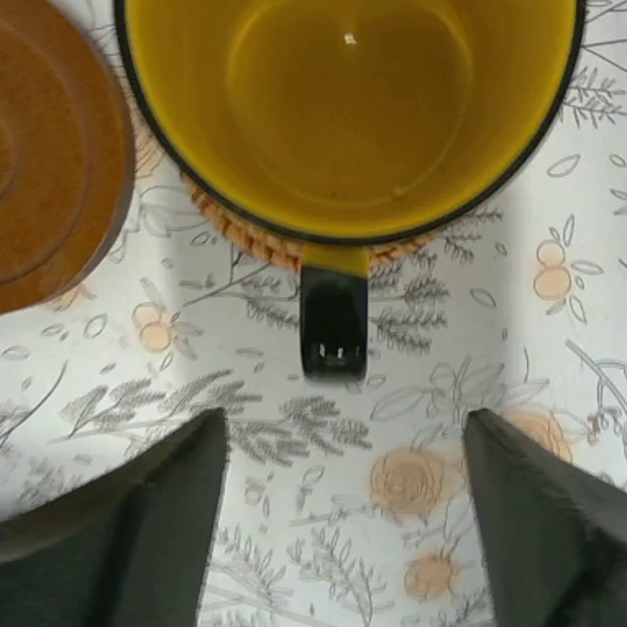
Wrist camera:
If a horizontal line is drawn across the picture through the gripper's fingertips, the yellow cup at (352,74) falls above it.
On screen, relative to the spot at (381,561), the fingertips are higher.
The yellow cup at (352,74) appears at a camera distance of 8 in.
